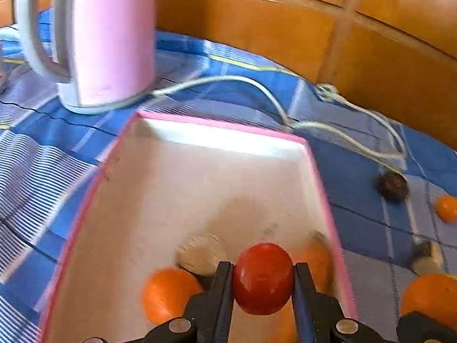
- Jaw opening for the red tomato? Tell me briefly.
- Measured across, the red tomato comes to 2.4 cm.
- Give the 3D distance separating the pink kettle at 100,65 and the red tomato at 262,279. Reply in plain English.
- Straight-line distance, the pink kettle at 100,65 to the red tomato at 262,279: 30.3 cm.
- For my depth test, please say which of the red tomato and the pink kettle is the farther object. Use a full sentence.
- Of the two, the red tomato and the pink kettle, the farther is the pink kettle.
